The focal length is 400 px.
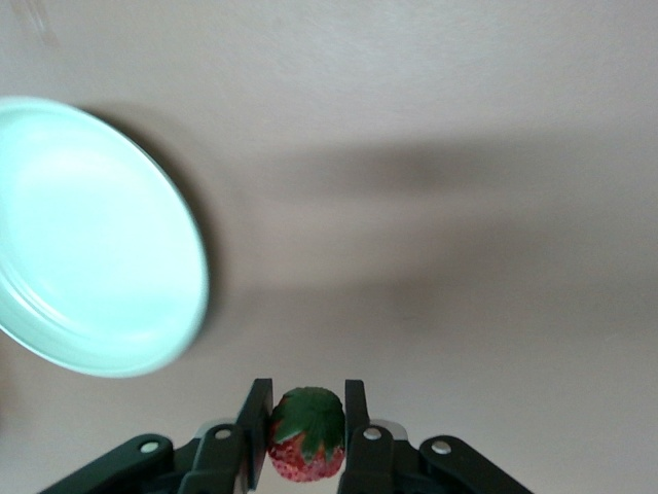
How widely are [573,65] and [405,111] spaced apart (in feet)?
0.29

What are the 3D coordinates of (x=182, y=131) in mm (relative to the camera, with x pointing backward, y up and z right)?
(-250, 76, -94)

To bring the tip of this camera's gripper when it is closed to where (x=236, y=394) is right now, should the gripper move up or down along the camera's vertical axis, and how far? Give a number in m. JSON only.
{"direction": "down", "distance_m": 0.054}

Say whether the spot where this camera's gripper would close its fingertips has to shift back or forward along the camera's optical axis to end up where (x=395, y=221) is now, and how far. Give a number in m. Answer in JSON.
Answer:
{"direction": "forward", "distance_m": 0.085}

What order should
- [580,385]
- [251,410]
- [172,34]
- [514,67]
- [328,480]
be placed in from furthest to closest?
[328,480] → [580,385] → [172,34] → [514,67] → [251,410]

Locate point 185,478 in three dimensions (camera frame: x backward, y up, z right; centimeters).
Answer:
(-9.0, -5.2, -3.4)

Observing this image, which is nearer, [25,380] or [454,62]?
[454,62]

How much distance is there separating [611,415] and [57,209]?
1.362 feet

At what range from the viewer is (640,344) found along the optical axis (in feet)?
0.83

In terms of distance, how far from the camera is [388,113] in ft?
0.74

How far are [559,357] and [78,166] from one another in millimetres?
348

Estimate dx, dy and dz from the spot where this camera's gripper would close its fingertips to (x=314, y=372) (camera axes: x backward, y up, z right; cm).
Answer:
(-13.7, -2.9, -0.3)

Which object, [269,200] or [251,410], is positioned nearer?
[251,410]

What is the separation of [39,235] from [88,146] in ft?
0.28

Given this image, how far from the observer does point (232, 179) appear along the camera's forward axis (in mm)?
256

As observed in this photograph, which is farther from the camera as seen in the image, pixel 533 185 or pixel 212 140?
pixel 212 140

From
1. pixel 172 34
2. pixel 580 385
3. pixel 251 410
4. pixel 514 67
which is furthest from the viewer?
pixel 580 385

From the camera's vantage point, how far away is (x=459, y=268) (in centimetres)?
25.3

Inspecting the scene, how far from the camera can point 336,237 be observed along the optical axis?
0.26m

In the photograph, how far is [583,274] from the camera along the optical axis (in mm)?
242

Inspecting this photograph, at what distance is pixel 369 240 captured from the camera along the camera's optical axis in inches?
10.09

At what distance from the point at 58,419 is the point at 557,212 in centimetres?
45.0

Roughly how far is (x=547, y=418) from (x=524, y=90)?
8.81 inches

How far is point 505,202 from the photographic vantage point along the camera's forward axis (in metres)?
0.23

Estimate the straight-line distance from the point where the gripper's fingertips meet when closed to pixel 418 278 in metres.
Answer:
0.12

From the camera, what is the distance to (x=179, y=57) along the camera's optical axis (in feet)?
0.77

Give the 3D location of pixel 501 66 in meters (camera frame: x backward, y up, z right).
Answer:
(-0.209, 0.098, 0.089)
